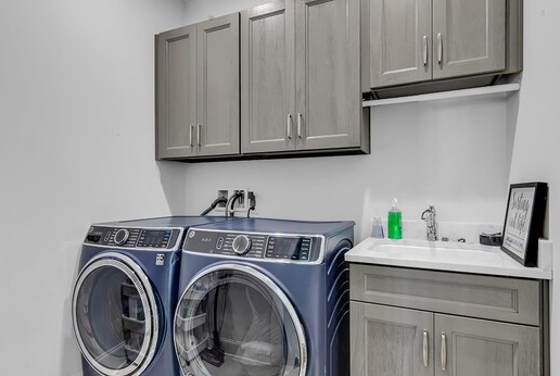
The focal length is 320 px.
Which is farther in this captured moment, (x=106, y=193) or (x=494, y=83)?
(x=106, y=193)

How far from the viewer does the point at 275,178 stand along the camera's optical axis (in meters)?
2.36

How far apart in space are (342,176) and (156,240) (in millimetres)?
1216

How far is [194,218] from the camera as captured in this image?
7.58ft

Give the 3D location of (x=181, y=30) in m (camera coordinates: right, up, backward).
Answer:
(-0.70, 1.11, -2.31)

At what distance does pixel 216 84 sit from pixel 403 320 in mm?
1786

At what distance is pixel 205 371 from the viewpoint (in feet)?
5.00

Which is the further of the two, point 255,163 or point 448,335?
point 255,163

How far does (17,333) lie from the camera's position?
1584 millimetres

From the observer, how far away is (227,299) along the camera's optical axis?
1537 mm

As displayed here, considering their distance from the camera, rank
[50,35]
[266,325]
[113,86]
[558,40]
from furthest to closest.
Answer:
[113,86] > [50,35] > [266,325] > [558,40]

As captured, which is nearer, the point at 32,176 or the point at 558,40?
the point at 558,40

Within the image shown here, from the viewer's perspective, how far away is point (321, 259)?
4.43 feet

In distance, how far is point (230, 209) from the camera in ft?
8.06

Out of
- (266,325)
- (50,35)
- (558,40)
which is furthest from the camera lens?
(50,35)

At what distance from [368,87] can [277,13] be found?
0.76 m

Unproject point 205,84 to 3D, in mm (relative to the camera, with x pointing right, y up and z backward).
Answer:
(-508, 707, -2215)

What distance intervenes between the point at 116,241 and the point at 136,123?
900mm

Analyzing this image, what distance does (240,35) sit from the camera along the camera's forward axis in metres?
2.11

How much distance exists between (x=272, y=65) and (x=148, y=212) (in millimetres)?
1357

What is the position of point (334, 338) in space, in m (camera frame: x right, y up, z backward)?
(0.25, -0.70, -1.46)

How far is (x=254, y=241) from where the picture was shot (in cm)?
150

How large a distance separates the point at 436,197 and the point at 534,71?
2.60 ft
